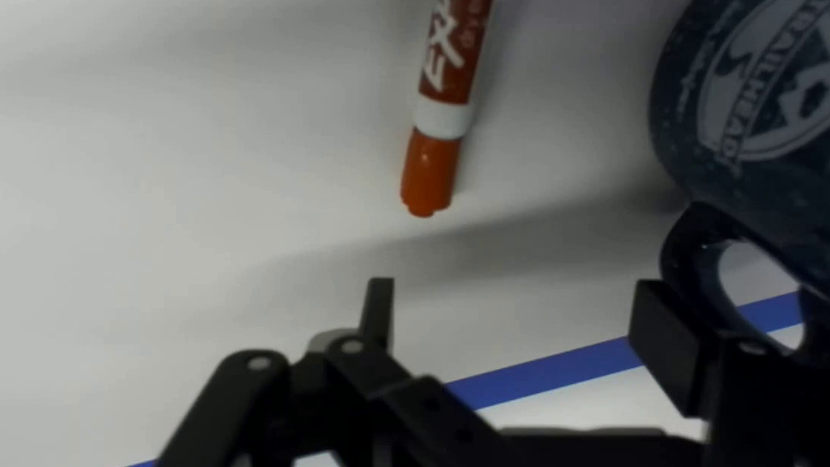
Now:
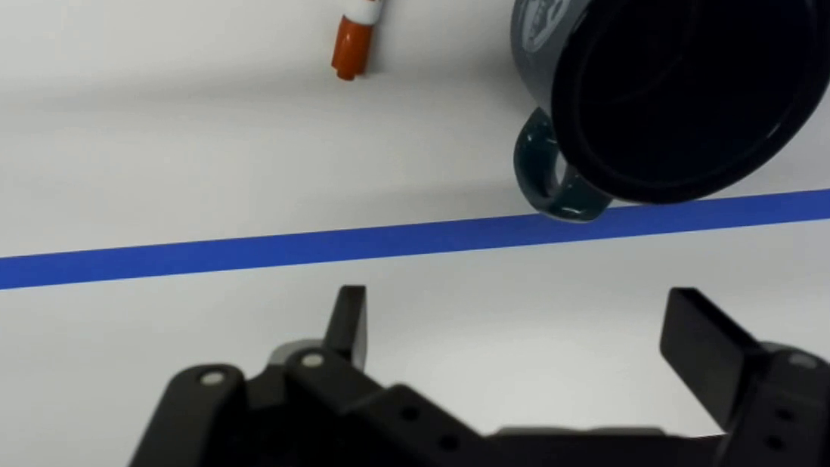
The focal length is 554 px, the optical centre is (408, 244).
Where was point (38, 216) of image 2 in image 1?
[0, 454]
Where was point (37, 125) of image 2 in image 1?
out of view
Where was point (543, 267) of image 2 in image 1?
hidden
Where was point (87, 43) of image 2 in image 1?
[36, 226]
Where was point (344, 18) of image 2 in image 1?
[417, 131]
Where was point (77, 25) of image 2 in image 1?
[17, 204]
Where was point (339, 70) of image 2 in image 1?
[411, 206]
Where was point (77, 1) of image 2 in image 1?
[11, 172]
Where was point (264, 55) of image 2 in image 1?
[301, 197]
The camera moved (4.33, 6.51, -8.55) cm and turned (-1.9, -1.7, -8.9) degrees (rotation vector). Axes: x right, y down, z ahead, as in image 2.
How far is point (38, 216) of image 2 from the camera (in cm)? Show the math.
Same point in image 1: (0, 454)
Lens distortion: small
Without the rotation = (0, 454) rotated by (1.9, 1.7, 8.9) degrees = (4, 367)
Parallax in y = 367 - 216 = 151 px
Pixels from centre = 367 - 244 = 123 px
Depth = (focal length * move down - pixels from centre * move ahead) / parallax = (554 * 6.51 - 123 * (-8.55)) / 151 = (3606.54 - (-1051.65)) / 151 = 4658.19 / 151 = 30.8 cm
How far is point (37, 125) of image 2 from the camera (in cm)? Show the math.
Same point in image 1: out of view, so can't triangulate
Estimated depth: about 28.0 cm
